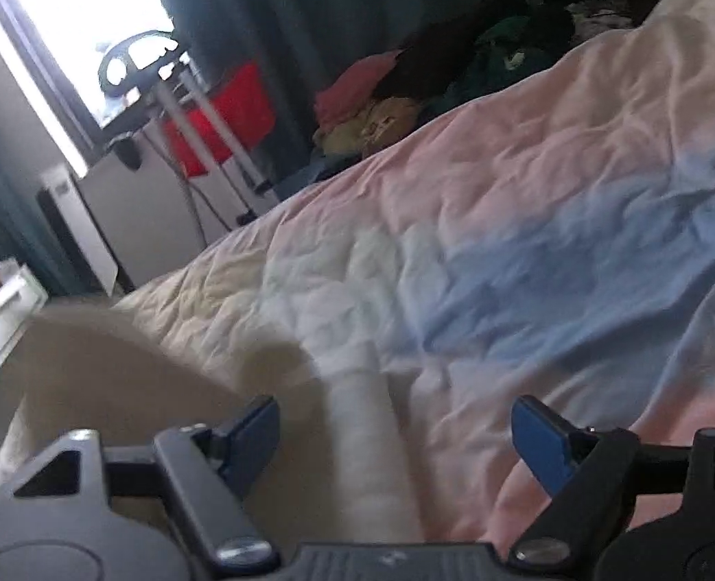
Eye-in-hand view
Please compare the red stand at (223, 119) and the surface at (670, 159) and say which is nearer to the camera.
The closer one is the surface at (670, 159).
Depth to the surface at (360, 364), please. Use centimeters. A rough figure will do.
I'd estimate 35 centimeters.
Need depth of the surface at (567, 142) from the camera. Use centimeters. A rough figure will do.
I'd estimate 46 centimeters.
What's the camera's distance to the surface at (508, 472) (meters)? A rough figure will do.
That's 0.25 meters.
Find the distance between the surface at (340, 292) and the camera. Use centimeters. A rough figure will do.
I'd say 48 centimeters.
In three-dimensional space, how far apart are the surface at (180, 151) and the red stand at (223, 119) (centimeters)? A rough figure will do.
It's about 15 centimeters.
